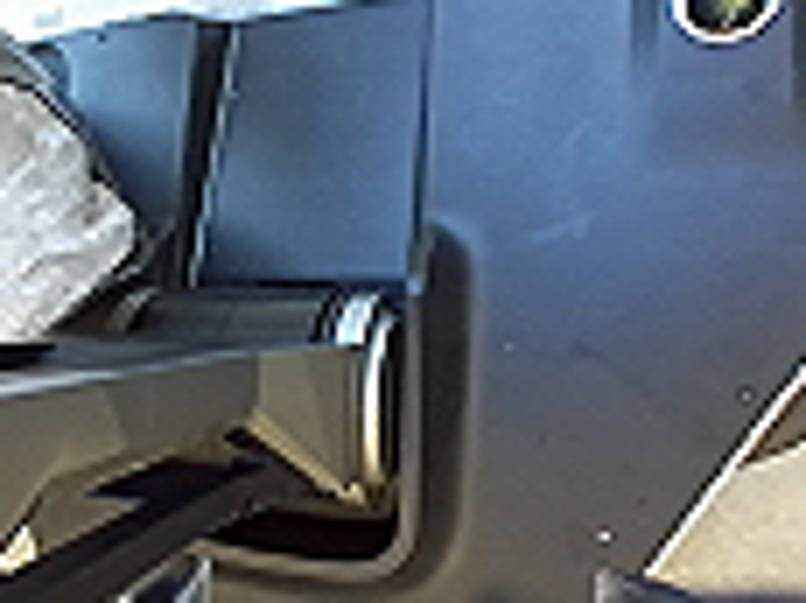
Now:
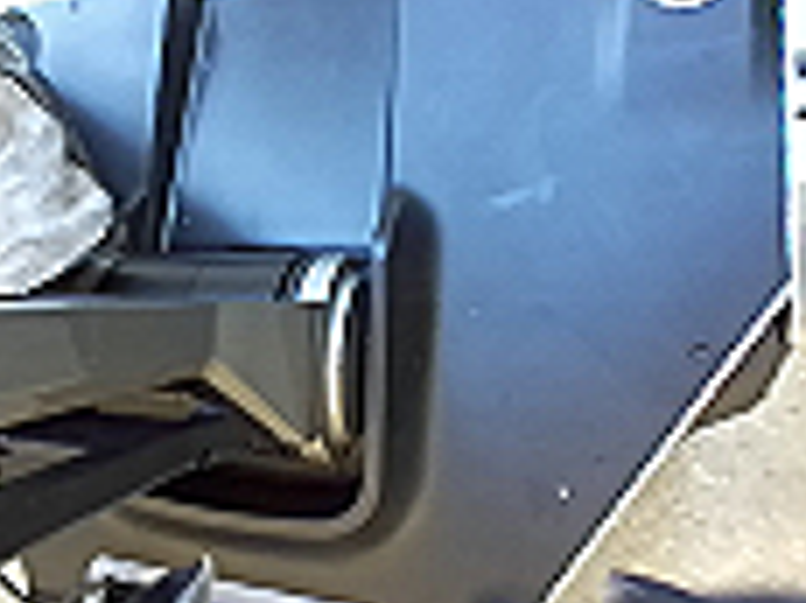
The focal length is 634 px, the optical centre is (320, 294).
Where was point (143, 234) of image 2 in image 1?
[172, 270]
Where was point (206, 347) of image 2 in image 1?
[249, 399]
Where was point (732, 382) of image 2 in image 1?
[781, 423]
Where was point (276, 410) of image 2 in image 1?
[318, 459]
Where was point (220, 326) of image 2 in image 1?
[261, 377]
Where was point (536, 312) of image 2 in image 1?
[573, 351]
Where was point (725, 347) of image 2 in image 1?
[774, 389]
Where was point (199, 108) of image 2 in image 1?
[228, 139]
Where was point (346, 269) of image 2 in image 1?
[381, 311]
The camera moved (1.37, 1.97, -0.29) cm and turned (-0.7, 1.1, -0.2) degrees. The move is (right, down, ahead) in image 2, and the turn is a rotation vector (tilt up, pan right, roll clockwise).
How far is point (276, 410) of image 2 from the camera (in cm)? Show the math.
Match in image 1: (318, 459)
Lens distortion: small
Corrected for the turn = (318, 459) rotated by (0.7, -1.1, 0.2) degrees = (305, 451)
Shift in y = 451 - 410 = 41 px
Pixels from centre = 451 - 294 = 157 px
Depth = (focal length · move down - pixels from centre · move ahead) / shift = (634 · 1.97 - 157 · (-0.29)) / 41 = (1248.98 - (-45.53)) / 41 = 1294.51 / 41 = 31.6 cm
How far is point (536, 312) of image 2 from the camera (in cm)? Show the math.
Match in image 1: (573, 351)
Lens distortion: small
Corrected for the turn = (573, 351) rotated by (0.7, -1.1, 0.2) degrees = (559, 344)
Shift in y = 344 - 312 = 32 px
Pixels from centre = 344 - 294 = 50 px
Depth = (focal length · move down - pixels from centre · move ahead) / shift = (634 · 1.97 - 50 · (-0.29)) / 32 = (1248.98 - (-14.5)) / 32 = 1263.48 / 32 = 39.5 cm
